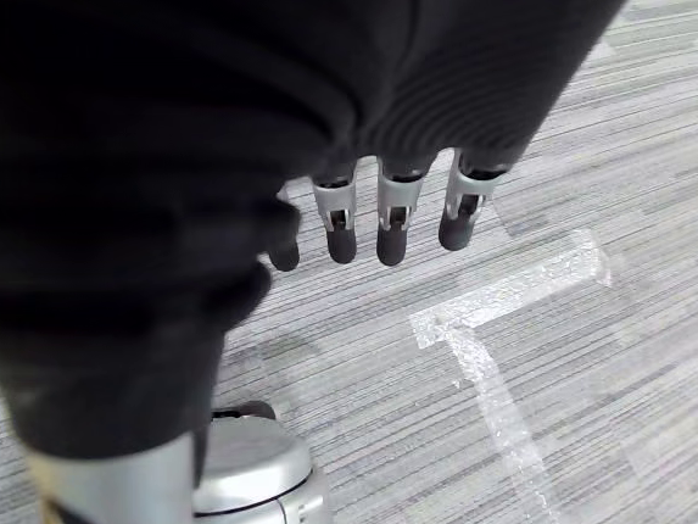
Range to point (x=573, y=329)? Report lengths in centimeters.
around 66 cm
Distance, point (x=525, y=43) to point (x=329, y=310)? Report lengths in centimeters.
around 53 cm
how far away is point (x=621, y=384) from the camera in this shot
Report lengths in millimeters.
around 651 mm
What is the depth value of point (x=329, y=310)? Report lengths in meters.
around 0.58 m
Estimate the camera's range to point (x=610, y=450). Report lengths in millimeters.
around 618 mm
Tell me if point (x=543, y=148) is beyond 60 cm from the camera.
yes
